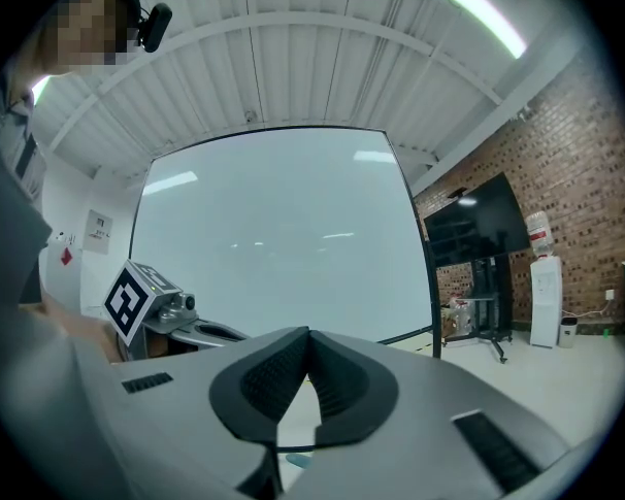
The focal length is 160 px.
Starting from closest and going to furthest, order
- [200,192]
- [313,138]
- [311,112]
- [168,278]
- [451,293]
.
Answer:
[168,278]
[200,192]
[313,138]
[311,112]
[451,293]

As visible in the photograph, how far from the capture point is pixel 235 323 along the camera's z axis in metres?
0.400

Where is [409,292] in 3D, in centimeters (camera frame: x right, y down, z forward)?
(32.3, 13.9, 45.8)

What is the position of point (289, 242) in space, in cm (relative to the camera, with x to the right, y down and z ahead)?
(-6.9, -2.2, 45.7)

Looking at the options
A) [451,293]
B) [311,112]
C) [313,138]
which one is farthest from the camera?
[451,293]

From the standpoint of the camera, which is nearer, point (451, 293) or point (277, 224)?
point (277, 224)

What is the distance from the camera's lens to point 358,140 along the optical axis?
0.556 metres

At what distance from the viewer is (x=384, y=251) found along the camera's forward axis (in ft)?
1.565

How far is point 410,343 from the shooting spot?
1638 millimetres

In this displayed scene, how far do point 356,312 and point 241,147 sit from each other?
0.712m

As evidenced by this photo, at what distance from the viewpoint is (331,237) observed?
471mm

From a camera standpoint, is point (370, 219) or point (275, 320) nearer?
point (275, 320)

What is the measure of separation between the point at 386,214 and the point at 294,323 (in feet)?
1.501

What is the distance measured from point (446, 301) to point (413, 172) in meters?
2.435

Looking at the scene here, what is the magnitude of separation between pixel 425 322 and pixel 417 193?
299.7 cm

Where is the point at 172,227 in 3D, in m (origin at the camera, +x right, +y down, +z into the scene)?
(-0.489, -0.082, 0.431)

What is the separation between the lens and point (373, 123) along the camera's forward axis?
1554 millimetres

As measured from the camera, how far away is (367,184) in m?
0.518

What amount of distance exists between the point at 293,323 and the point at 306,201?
373 mm

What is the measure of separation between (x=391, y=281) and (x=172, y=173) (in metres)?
0.924

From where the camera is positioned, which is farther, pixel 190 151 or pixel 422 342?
pixel 422 342

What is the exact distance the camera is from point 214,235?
1.444 feet

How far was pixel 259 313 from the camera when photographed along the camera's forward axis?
16.23 inches
